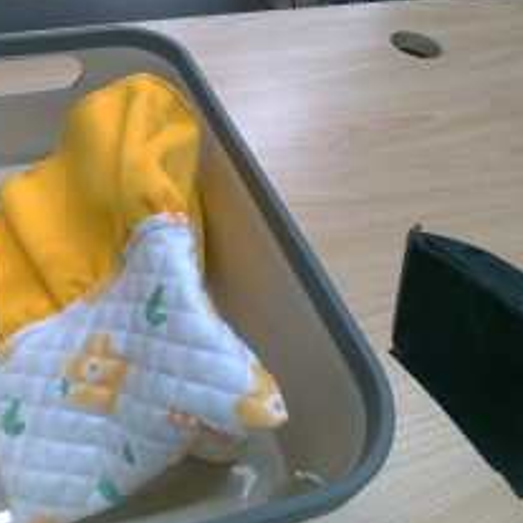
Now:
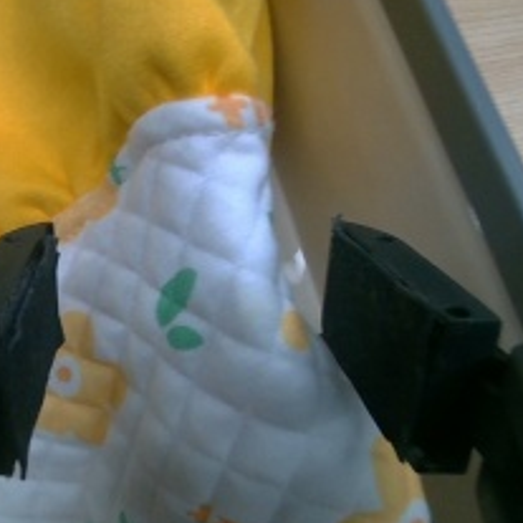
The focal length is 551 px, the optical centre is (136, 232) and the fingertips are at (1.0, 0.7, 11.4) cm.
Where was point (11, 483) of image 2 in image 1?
[53, 446]
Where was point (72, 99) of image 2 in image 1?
[97, 231]
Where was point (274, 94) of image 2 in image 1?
[205, 245]
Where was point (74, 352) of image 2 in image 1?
[98, 355]
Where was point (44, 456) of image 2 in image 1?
[77, 423]
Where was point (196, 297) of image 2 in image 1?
[164, 297]
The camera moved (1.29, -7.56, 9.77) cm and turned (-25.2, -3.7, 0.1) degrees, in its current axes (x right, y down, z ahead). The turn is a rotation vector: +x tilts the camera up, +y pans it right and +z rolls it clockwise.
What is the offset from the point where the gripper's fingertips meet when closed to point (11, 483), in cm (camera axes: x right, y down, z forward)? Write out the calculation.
Same point in image 1: (53, 446)
Lens distortion: small
With the camera's turn undone = (53, 446) rotated by (25.2, 3.7, -0.1) degrees = (94, 193)
Disparity in y = 193 - 483 = -290 px
Pixels from centre = 193 - 232 = -39 px
Depth = (focal length · move down - pixels from centre · move ahead) / disparity = (551 · (-7.56) - (-39) · 9.77) / (-290) = (-4165.56 - (-381.03)) / (-290) = -3784.53 / (-290) = 13.1 cm
Right of the camera = (x - centre x) · depth / focal length = (11 - 136) · 13.1 / 551 = -3.0 cm
Down from the camera = (y - centre y) · depth / focal length = (483 - 232) · 13.1 / 551 = 6.0 cm
Offset = (right, down, depth) - fingertips = (-3.0, 6.0, 13.1) - (1.0, 0.7, 11.4) = (-4.0, 5.3, 1.7) cm
Between the fingers? no
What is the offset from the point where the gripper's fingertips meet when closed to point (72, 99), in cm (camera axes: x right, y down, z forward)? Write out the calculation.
Same point in image 1: (97, 231)
Lens distortion: small
With the camera's turn undone = (97, 231) rotated by (25.2, 3.7, -0.1) degrees = (131, -28)
Disparity in y = -28 - 99 = -127 px
Pixels from centre = -28 - 232 = -260 px
Depth = (focal length · move down - pixels from centre · move ahead) / disparity = (551 · (-7.56) - (-260) · 9.77) / (-127) = (-4165.56 - (-2540.2)) / (-127) = -1625.36 / (-127) = 12.8 cm
Right of the camera = (x - centre x) · depth / focal length = (72 - 136) · 12.8 / 551 = -1.5 cm
Down from the camera = (y - centre y) · depth / focal length = (99 - 232) · 12.8 / 551 = -3.1 cm
Offset = (right, down, depth) - fingertips = (-1.5, -3.1, 12.8) - (1.0, 0.7, 11.4) = (-2.5, -3.8, 1.4) cm
Between the fingers? no
